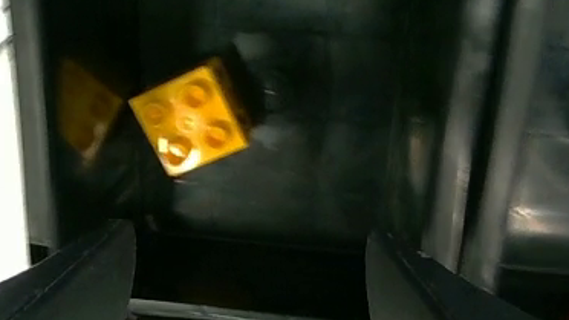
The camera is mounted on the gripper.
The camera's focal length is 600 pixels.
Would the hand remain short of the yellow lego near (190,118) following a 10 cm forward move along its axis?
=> No.
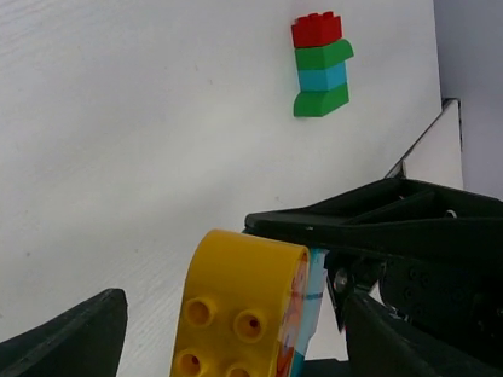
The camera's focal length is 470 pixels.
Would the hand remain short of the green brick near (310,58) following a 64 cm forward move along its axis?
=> No.
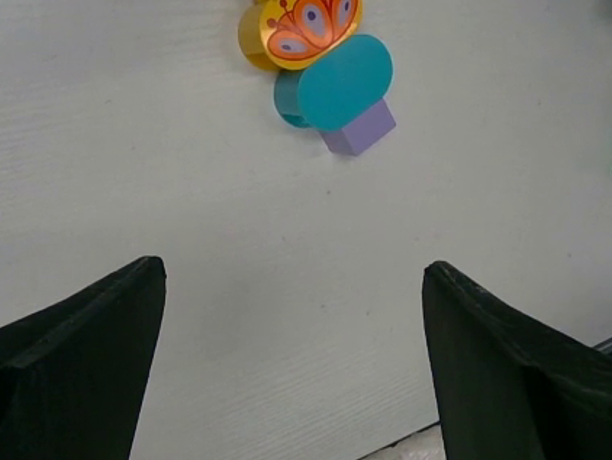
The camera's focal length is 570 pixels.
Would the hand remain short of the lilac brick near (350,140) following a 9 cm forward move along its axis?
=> Yes.
